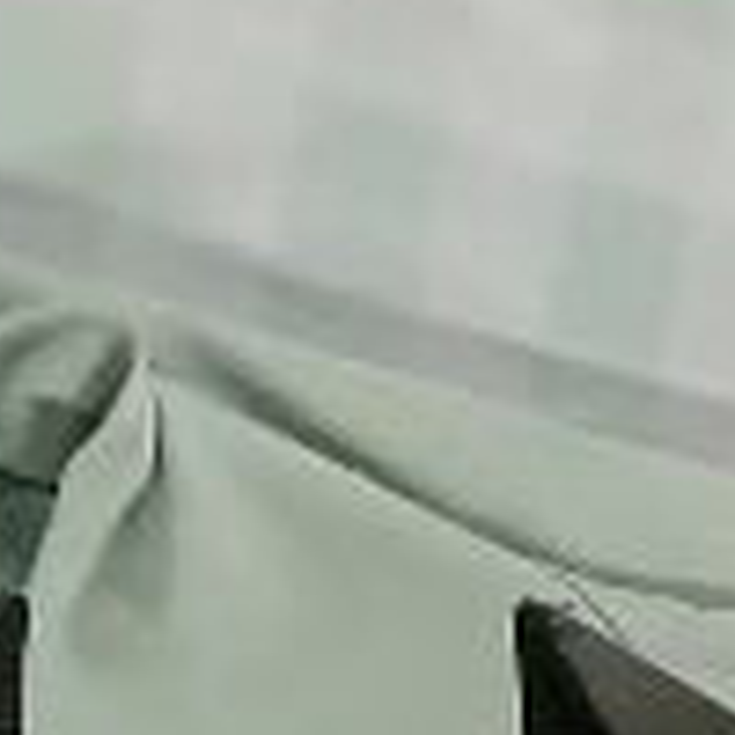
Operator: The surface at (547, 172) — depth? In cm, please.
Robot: About 39.9 centimeters from the camera.
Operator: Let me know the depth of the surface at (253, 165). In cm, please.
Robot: Around 35.2 centimeters.
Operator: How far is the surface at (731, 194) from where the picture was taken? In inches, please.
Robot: It's 17.1 inches away.
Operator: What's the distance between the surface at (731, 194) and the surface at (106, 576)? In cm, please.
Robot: 19.0 centimeters or so.
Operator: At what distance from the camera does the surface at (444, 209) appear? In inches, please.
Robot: Approximately 15.1 inches.
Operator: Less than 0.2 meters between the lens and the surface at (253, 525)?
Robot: no
